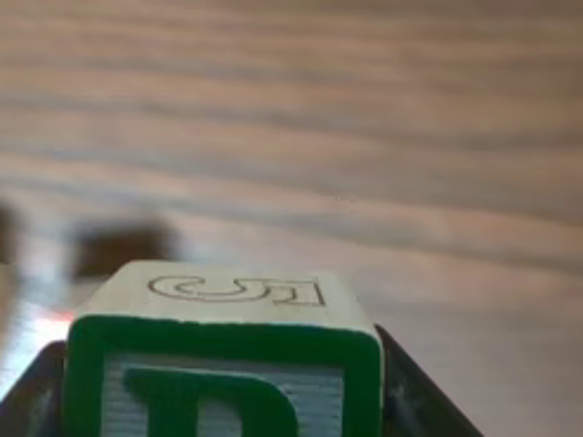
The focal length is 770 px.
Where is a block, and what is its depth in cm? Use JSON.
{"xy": [223, 379], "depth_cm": 7.3}
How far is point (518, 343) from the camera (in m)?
0.233
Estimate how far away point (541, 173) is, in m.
0.229
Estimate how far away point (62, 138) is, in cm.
22.8
